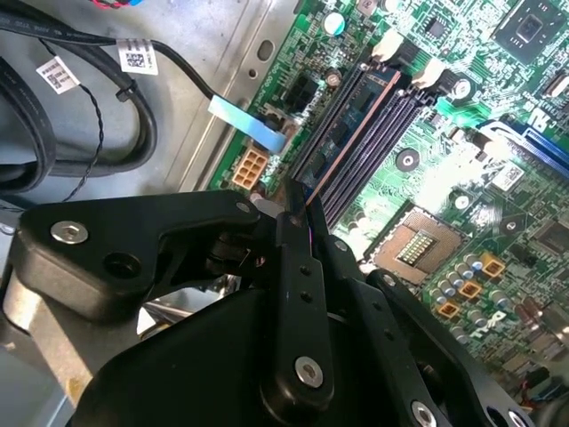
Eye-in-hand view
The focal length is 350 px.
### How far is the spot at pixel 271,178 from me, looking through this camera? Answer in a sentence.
The spot at pixel 271,178 appears at a camera distance of 17.4 centimeters.

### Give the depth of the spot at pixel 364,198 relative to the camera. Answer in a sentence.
As far as I can tell, the spot at pixel 364,198 is 18.4 centimeters from the camera.

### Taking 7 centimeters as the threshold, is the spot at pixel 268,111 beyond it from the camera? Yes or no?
yes

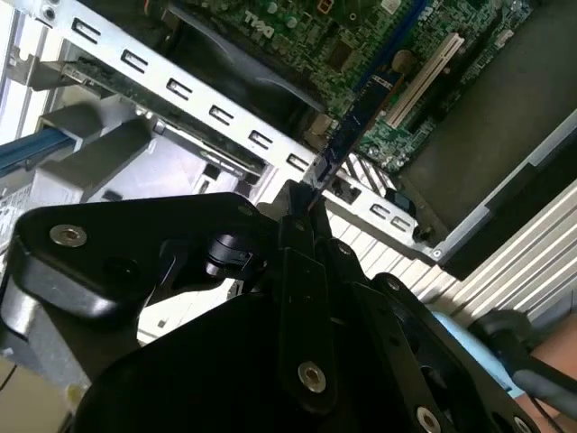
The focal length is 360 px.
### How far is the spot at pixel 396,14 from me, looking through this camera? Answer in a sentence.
The spot at pixel 396,14 appears at a camera distance of 28.6 centimeters.

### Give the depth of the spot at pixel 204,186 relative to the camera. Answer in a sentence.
As far as I can tell, the spot at pixel 204,186 is 35.2 centimeters from the camera.

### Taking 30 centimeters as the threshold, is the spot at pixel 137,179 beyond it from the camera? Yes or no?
yes

